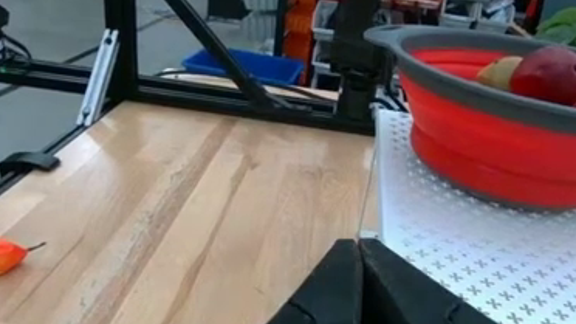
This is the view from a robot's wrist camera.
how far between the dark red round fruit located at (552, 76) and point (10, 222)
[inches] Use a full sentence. Measured in 3D, the distance from the dark red round fruit located at (552, 76) to point (10, 222) is 18.8 inches.
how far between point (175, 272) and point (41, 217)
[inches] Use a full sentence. Measured in 3D, the distance from point (175, 272) to point (41, 217) is 6.2 inches.
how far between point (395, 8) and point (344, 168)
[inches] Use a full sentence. Measured in 3D, the distance from point (395, 8) to point (344, 168) is 75.0 inches.
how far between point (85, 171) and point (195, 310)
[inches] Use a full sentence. Measured in 3D, the distance from point (85, 171) to point (195, 310) is 10.6 inches.
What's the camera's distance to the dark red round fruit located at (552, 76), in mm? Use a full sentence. The range from the camera to the dark red round fruit located at (552, 76) is 306 millimetres.
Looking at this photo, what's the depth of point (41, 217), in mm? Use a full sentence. Measured from the camera, point (41, 217) is 490 millimetres away.
